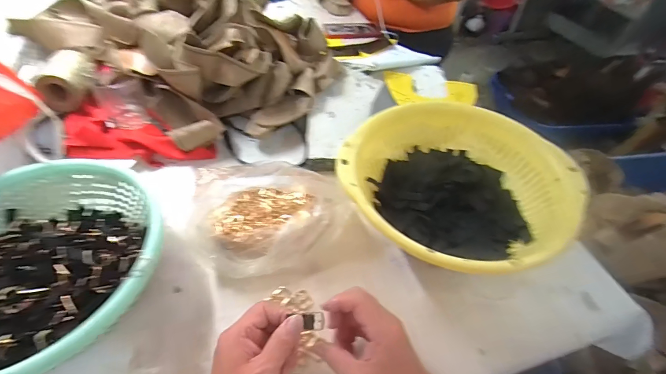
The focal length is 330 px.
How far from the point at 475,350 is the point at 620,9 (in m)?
1.563

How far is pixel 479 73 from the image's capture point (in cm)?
176.7

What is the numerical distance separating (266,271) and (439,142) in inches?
13.14

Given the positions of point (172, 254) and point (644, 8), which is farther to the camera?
point (644, 8)

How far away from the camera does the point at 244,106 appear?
64.6cm

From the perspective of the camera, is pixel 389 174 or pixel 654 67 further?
pixel 654 67

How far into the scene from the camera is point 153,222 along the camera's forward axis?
14.94 inches

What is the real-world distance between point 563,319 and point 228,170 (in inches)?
20.17

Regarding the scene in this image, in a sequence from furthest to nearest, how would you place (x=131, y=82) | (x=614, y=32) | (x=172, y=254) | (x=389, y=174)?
(x=614, y=32)
(x=131, y=82)
(x=389, y=174)
(x=172, y=254)

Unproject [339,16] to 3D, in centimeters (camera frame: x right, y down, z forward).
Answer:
(2.0, -51.1, 99.0)

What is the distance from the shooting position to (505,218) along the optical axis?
45.7 cm

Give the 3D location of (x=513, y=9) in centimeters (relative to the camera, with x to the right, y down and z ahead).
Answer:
(95.3, -93.6, 175.1)

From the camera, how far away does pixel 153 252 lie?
1.177ft

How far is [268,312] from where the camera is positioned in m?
0.331

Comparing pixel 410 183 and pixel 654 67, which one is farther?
pixel 654 67

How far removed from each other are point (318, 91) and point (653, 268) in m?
0.649

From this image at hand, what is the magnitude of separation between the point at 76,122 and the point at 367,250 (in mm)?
547

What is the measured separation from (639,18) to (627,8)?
0.339 feet

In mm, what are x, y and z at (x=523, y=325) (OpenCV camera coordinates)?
(230, 168, 402)

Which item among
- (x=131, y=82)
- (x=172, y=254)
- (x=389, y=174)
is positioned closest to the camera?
(x=172, y=254)

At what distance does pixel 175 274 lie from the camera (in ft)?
1.436

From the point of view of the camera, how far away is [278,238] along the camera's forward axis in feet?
1.485

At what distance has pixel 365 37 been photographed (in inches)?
34.54
